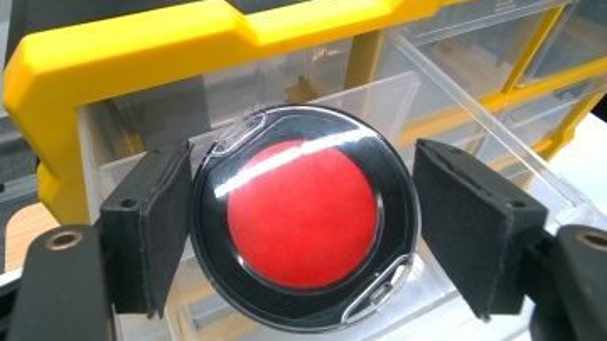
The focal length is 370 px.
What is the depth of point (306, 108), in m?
0.091
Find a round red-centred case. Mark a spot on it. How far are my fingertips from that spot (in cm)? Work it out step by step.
Where the fingertips would meet: at (294, 168), depth ≈ 11.4 cm
Round red-centred case: at (302, 215), depth ≈ 8.4 cm
Forward = object depth - fingertip depth = 8.4 - 11.4 = -3.0 cm
Right of the fingertips ≈ -0.1 cm
Down from the fingertips ≈ 0.9 cm
Straight-line distance = √(forward² + right² + down²) = √((-3.0)² + (-0.1)² + 0.9²) = 3.1 cm
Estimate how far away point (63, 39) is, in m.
0.104
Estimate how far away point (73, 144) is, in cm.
11.8
